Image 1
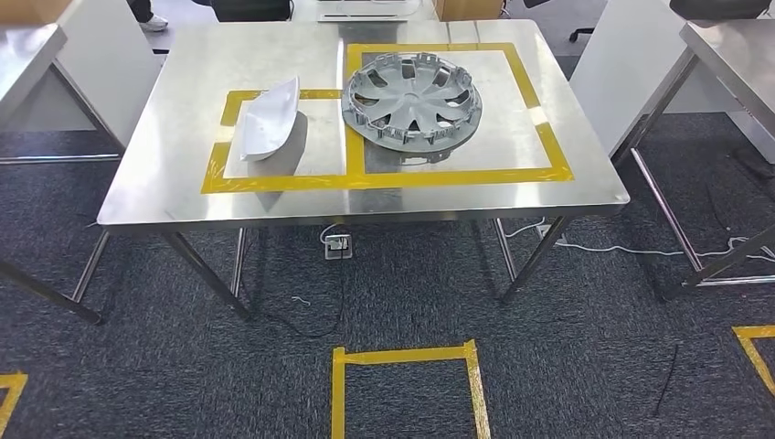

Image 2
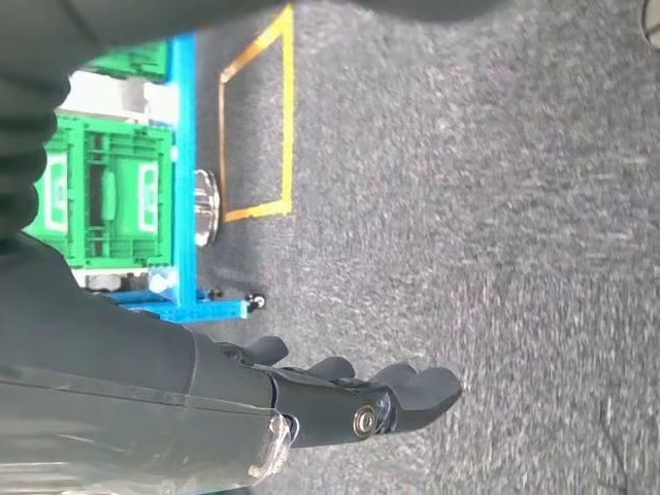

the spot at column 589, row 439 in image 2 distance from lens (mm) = 391
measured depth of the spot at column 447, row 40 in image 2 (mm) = 522
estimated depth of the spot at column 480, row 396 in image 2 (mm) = 488
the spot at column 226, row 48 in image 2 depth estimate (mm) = 1070
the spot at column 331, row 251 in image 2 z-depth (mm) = 724
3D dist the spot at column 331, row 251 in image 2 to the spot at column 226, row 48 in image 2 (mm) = 645
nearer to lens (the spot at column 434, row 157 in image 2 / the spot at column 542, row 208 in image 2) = spot at column 542, row 208 in image 2
